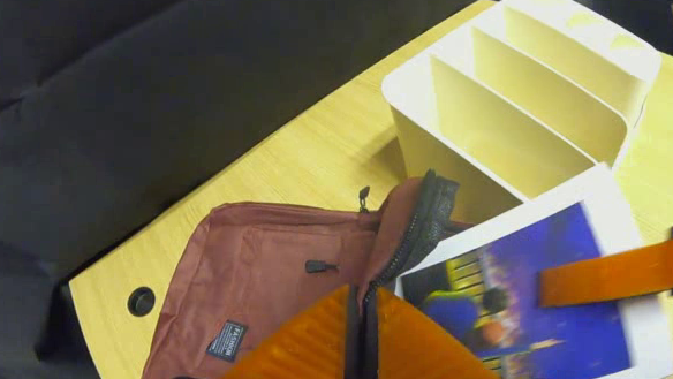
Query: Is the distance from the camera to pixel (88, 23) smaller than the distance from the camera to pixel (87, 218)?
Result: Yes.
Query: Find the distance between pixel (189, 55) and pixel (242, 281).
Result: About 293 mm.
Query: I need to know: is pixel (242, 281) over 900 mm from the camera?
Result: No.
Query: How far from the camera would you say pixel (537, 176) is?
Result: About 360 mm.
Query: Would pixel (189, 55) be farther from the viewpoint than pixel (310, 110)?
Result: No.
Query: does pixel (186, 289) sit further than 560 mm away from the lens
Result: No.
